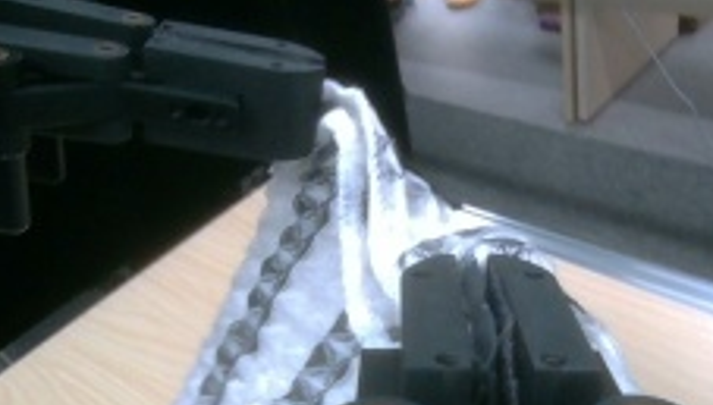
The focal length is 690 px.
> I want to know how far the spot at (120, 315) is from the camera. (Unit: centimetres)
59.4 centimetres
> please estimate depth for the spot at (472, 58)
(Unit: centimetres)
223.3 centimetres
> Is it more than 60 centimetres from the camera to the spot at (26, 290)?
yes
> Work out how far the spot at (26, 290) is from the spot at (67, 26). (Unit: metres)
1.267 metres
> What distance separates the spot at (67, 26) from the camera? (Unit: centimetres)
17.2 centimetres
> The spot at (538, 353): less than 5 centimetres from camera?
no
